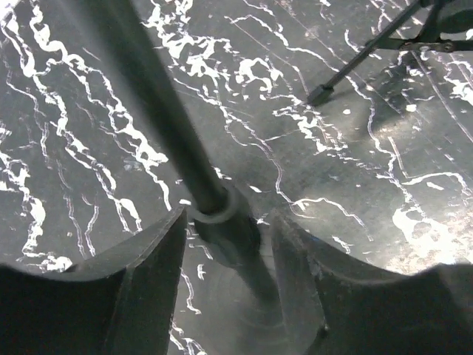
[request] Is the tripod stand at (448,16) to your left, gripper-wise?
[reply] no
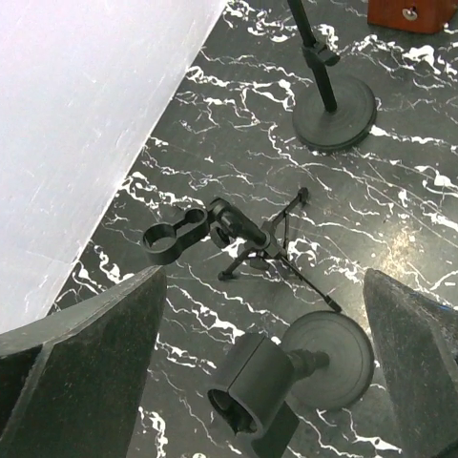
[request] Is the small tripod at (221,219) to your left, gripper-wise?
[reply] yes
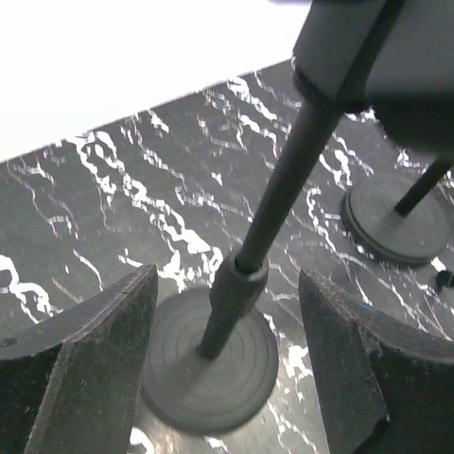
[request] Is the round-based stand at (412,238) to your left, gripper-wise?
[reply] no
